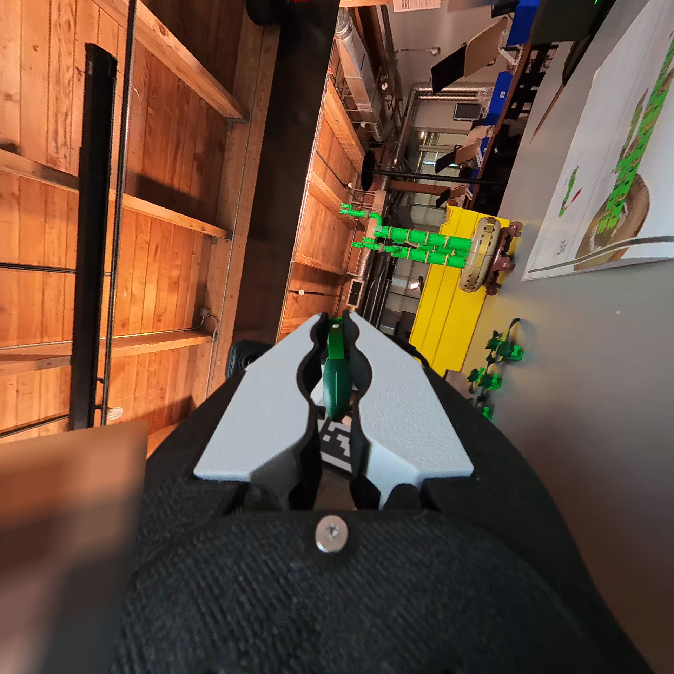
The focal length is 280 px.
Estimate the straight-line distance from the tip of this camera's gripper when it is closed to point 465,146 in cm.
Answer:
407.7

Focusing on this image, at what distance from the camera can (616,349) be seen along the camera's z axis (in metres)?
0.118

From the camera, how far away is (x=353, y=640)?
39 mm

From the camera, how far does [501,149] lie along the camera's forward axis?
9.192 feet

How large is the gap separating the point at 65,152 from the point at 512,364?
3.034 m

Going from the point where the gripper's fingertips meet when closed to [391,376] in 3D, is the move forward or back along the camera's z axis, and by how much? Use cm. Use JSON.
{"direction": "back", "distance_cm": 6.2}

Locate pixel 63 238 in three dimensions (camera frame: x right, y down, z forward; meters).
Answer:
(-2.056, -0.742, 2.125)

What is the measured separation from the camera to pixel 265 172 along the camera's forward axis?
3.113 metres

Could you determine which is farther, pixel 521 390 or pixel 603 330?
pixel 521 390

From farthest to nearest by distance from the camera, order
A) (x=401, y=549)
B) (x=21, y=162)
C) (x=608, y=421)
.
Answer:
(x=21, y=162) → (x=608, y=421) → (x=401, y=549)

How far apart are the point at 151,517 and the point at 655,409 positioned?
5.70 inches

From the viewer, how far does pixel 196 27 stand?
259.0 cm

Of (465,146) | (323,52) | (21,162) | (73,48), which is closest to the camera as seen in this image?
(21,162)

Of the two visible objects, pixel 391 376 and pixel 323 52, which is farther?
pixel 323 52

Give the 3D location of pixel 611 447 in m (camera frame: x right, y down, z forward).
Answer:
(0.102, 0.041, 0.105)

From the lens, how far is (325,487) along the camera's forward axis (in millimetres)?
1590

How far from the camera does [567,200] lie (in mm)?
226

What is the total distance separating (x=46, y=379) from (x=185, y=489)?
3219mm

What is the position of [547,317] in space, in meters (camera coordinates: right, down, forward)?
(0.148, -0.013, 0.199)

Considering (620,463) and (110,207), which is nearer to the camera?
(620,463)

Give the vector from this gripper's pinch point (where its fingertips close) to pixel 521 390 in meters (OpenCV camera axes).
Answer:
(0.136, 0.052, 0.053)

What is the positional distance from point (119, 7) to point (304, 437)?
328.8 centimetres

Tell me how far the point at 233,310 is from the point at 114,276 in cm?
143.4

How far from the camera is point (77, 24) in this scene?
74.46 inches

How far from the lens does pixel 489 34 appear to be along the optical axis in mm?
1769

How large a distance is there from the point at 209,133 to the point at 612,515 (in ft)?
12.975

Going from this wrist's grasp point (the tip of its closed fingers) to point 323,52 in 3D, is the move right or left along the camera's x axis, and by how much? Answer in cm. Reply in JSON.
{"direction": "left", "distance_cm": 13.0}
